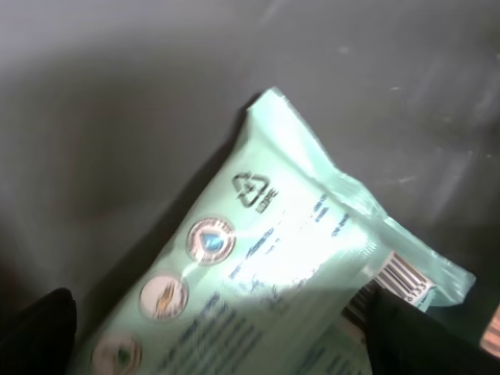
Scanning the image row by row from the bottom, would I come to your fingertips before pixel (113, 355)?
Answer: no
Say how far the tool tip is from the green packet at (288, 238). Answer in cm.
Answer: 2.9
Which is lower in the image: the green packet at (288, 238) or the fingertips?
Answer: the fingertips
